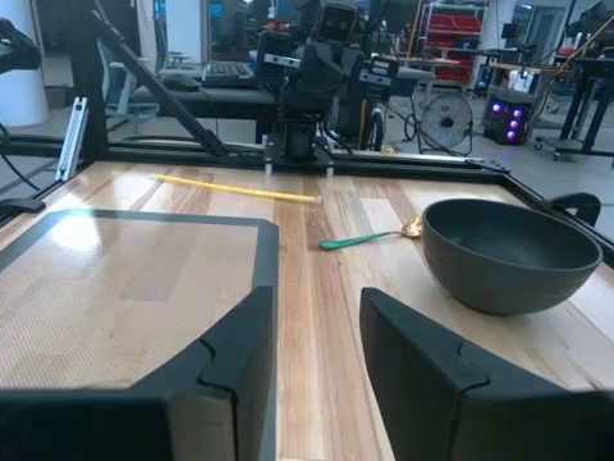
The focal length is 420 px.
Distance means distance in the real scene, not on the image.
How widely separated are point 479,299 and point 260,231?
0.257 meters

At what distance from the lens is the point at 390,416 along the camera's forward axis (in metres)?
0.085

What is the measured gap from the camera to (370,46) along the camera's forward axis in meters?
0.578

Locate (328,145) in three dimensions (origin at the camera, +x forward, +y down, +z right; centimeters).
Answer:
(75.9, -15.4, 3.7)

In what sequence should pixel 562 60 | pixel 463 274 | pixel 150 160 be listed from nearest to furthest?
pixel 463 274
pixel 150 160
pixel 562 60

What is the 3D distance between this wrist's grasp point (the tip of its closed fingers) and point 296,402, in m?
0.197

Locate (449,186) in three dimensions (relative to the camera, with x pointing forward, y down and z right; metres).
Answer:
(0.739, -0.077, 0.247)

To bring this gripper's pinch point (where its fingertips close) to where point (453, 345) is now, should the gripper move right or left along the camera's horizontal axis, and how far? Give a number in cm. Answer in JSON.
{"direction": "right", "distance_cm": 2.2}

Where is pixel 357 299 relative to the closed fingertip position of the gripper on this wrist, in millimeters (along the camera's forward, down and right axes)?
(289, 46, 44)

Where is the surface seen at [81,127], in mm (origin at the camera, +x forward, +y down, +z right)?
(651, -168, -368)

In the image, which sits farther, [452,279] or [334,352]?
[452,279]

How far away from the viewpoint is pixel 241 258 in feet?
1.471

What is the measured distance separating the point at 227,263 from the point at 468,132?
4.873m

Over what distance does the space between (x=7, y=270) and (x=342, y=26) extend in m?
0.479

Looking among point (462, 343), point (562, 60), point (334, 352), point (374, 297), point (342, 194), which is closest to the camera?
point (462, 343)

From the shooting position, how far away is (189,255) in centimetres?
44.4

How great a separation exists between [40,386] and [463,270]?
1.103ft

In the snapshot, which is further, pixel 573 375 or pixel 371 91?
pixel 371 91

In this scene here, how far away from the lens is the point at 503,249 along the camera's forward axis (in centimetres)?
44.8

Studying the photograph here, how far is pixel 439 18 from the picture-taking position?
4763mm

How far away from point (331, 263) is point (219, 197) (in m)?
0.227

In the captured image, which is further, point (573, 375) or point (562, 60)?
point (562, 60)

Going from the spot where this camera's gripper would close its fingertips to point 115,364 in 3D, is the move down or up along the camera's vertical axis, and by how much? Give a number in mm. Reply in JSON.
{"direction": "down", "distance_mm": 78}

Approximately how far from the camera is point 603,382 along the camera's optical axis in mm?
329

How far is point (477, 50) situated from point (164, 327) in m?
5.297

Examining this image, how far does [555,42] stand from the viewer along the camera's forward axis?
468.1 centimetres

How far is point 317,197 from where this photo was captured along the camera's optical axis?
0.633 metres
